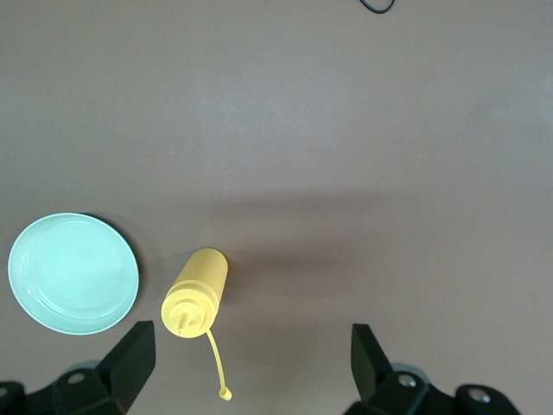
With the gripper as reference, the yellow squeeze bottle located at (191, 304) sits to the left.
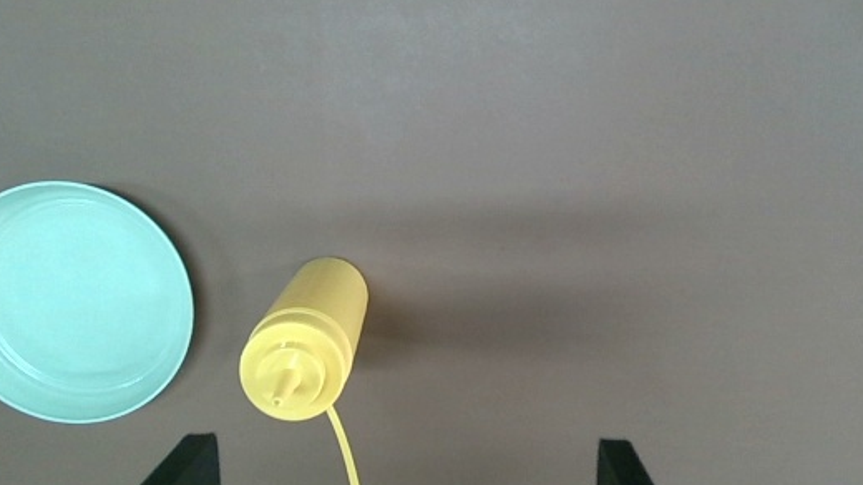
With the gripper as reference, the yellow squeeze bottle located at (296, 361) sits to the left.
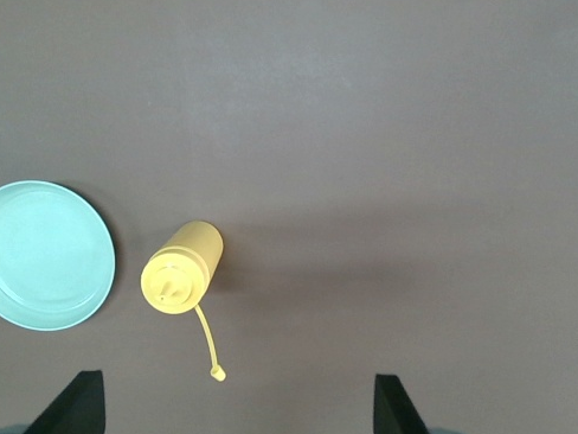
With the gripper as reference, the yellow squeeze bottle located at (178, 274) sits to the left.
